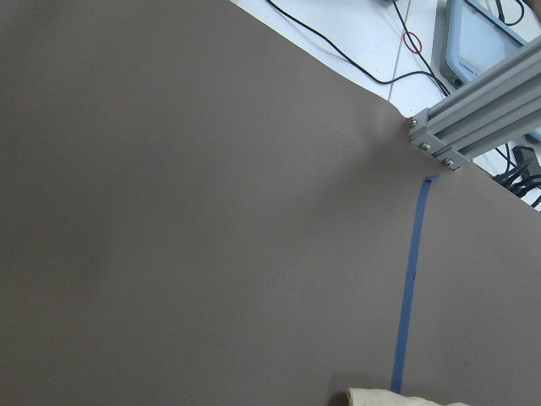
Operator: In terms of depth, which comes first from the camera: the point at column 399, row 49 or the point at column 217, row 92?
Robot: The point at column 217, row 92.
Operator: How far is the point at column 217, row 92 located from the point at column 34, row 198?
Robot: About 15.1cm.
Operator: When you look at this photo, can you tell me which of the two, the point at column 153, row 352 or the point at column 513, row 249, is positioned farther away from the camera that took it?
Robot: The point at column 513, row 249.
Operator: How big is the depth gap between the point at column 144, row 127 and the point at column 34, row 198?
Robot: About 4.5cm.
